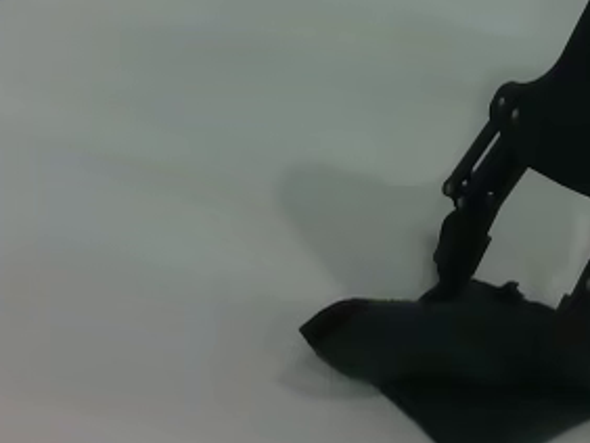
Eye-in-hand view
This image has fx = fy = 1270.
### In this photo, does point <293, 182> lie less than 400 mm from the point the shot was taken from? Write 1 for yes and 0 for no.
0

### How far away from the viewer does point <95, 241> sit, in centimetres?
about 57.0 cm

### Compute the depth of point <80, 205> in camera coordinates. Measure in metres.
about 0.590 m

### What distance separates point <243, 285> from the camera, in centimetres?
about 55.6 cm

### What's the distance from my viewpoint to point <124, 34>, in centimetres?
about 72.4 cm

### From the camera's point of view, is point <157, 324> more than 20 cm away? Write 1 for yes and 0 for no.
1

